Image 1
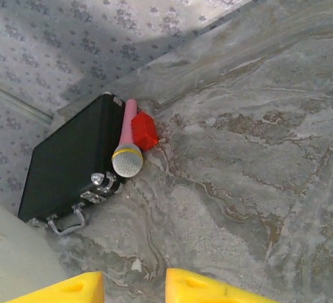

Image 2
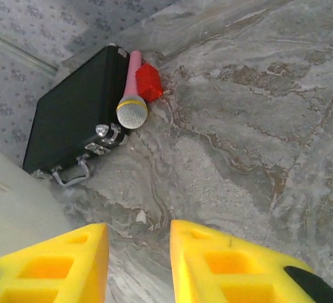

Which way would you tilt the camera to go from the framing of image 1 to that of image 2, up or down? Down.
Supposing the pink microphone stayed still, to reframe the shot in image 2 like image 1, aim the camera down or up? Up.
